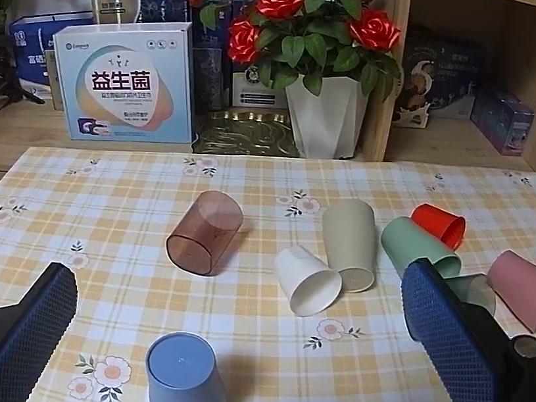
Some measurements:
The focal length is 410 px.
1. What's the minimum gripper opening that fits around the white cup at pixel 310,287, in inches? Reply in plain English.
To fit around the white cup at pixel 310,287, the fingers should spread 2.2 inches.
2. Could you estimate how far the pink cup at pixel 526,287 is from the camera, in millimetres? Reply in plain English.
From where the picture was taken, the pink cup at pixel 526,287 is about 382 millimetres away.
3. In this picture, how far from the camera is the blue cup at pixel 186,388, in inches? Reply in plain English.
Along the camera's viewing axis, the blue cup at pixel 186,388 is 10.1 inches out.
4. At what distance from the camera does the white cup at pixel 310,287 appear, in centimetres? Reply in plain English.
Relative to the camera, the white cup at pixel 310,287 sits at a depth of 43.6 centimetres.
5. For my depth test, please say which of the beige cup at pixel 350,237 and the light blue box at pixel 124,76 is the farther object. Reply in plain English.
As for the beige cup at pixel 350,237 and the light blue box at pixel 124,76, the farther away is the light blue box.
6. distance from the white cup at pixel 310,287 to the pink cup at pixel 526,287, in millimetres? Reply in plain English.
The pink cup at pixel 526,287 lies at a distance from the white cup at pixel 310,287 of about 278 millimetres.
